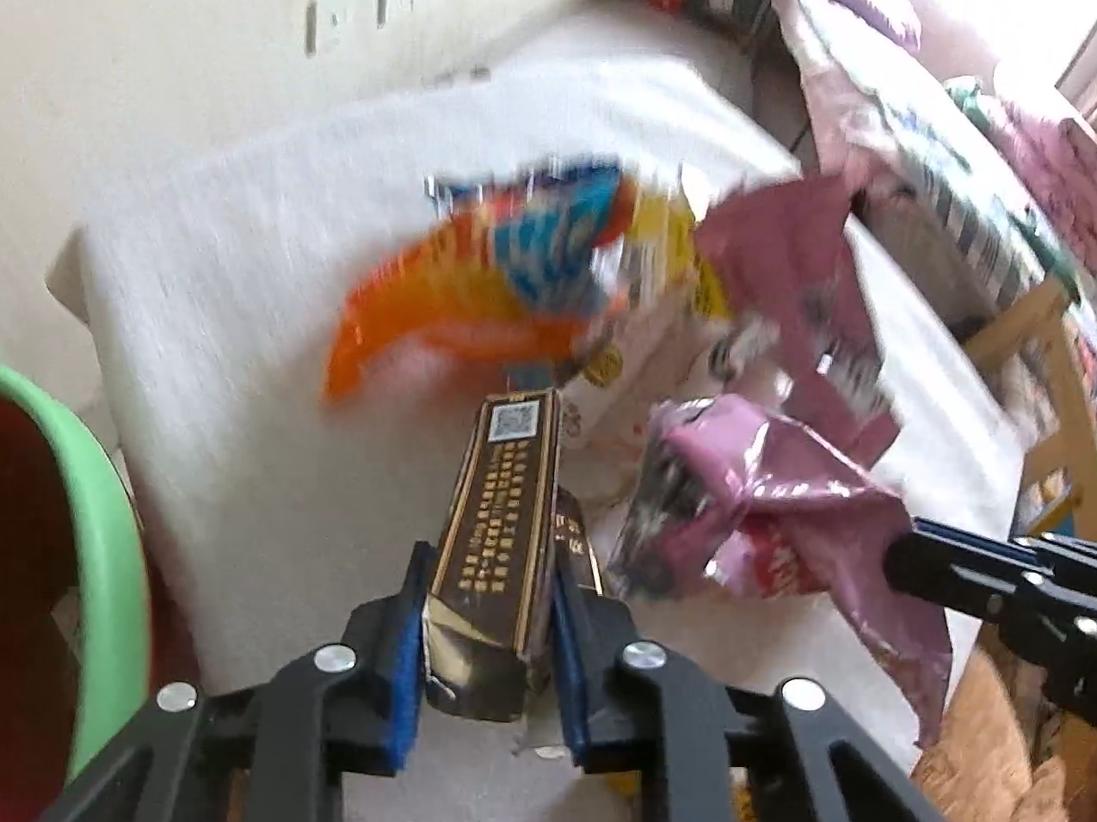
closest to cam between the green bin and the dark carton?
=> The dark carton
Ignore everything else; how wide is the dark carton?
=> 0.023 m
